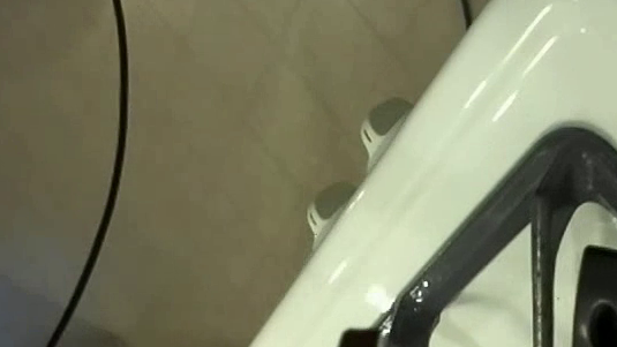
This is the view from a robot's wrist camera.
Of the spot at (529, 16) and the spot at (178, 4), the lower depth value goes to the spot at (529, 16).
The spot at (529, 81) has a depth from the camera of 0.3 m.
The distance from the camera to the spot at (234, 221) is 2.1 m.
In camera coordinates, the spot at (231, 324) has a depth of 2.3 m.
